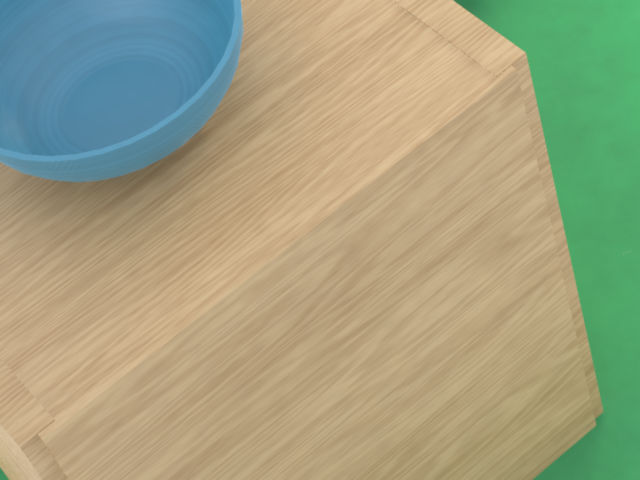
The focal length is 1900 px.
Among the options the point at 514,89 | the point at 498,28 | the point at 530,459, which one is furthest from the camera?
the point at 498,28

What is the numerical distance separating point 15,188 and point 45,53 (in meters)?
0.071

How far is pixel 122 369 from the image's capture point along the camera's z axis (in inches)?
30.49

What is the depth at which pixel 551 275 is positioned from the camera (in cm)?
93.6

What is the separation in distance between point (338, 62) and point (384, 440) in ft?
0.635

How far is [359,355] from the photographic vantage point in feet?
2.854

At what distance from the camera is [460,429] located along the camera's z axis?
3.161 ft

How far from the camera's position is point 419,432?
37.02 inches

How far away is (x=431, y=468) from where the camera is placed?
3.173 ft

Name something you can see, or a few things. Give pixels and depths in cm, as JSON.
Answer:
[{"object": "bowl", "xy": [110, 81], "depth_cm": 87.1}]

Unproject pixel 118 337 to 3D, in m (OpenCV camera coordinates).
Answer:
(-0.083, 0.040, 0.785)

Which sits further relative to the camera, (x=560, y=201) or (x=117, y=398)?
(x=560, y=201)

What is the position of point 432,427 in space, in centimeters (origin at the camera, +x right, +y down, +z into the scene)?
(5.6, 9.4, 94.5)

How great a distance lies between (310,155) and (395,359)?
123 mm

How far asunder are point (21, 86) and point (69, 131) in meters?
0.034

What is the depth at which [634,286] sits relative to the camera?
1.103 m

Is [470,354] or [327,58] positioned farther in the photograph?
[470,354]

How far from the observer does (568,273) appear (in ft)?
3.122
